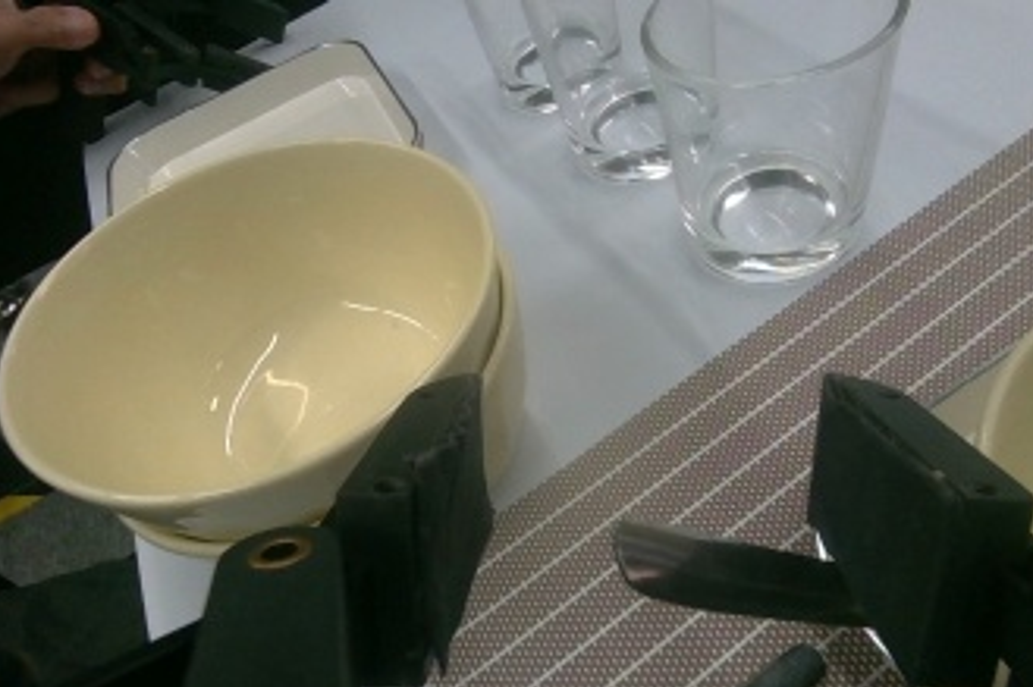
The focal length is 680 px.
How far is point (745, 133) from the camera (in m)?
0.189
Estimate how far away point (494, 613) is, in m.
0.199
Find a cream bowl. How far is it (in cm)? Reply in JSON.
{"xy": [243, 321], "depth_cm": 22.0}
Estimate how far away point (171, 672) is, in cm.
6.6
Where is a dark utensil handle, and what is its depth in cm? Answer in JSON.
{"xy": [795, 669], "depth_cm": 17.0}
